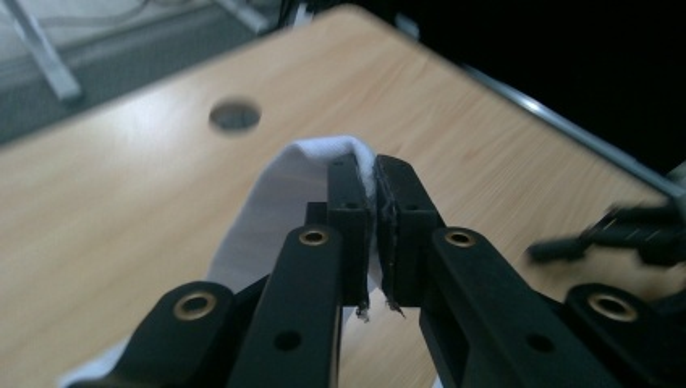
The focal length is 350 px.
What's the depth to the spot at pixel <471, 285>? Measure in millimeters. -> About 63 mm.
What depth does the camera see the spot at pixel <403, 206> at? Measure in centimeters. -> I'd estimate 8.7 cm.
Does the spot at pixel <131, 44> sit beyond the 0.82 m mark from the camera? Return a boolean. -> True
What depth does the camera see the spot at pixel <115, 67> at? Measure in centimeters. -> Roughly 132.3 cm from the viewpoint.
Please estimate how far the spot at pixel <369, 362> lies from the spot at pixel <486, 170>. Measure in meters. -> About 0.213 m apart.
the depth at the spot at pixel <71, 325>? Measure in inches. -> Roughly 8.8 in from the viewpoint.
